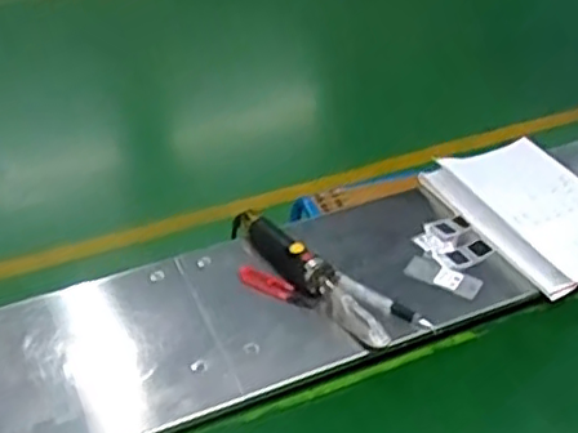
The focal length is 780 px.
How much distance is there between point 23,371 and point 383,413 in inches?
14.79

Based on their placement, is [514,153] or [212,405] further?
[514,153]

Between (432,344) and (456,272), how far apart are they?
0.328ft

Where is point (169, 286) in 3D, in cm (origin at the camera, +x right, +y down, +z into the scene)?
(-13.9, 8.2, 91.6)

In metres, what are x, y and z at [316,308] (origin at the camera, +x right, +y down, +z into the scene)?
(0.032, 0.106, 0.898)

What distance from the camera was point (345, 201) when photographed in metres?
1.459

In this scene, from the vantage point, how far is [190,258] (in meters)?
0.964

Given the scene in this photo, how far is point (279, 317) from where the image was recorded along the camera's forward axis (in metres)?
0.877

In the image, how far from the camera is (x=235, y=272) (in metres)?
0.924

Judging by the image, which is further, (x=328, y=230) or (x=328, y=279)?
(x=328, y=230)

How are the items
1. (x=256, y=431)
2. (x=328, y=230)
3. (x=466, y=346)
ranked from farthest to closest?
(x=328, y=230) → (x=466, y=346) → (x=256, y=431)

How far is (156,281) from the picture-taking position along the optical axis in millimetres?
928

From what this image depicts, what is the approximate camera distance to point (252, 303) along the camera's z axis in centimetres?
89.1

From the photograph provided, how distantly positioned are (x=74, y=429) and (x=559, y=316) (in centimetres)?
54.0

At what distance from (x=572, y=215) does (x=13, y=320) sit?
0.694 metres

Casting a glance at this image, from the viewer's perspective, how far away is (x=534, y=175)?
1.070 meters

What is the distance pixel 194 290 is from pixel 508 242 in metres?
0.380

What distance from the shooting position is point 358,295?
0.896 m

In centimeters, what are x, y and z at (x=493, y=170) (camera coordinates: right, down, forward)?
(27.7, -6.2, 105.8)

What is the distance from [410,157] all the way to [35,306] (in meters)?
1.408

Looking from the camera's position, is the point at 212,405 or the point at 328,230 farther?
the point at 328,230

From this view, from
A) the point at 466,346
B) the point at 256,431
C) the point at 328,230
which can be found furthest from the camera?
the point at 328,230

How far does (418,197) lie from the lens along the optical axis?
1.074 meters
